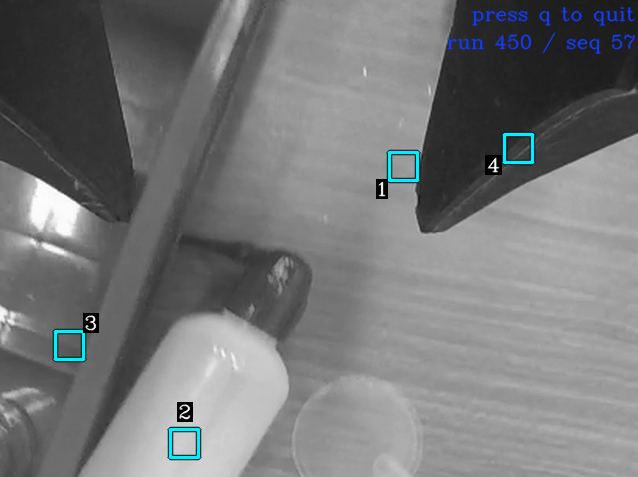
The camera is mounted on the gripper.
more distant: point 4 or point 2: Point 2.
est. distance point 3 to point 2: 8 centimeters.
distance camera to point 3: 28 centimeters.
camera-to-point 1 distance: 32 centimeters.
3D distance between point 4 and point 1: 22 centimeters.
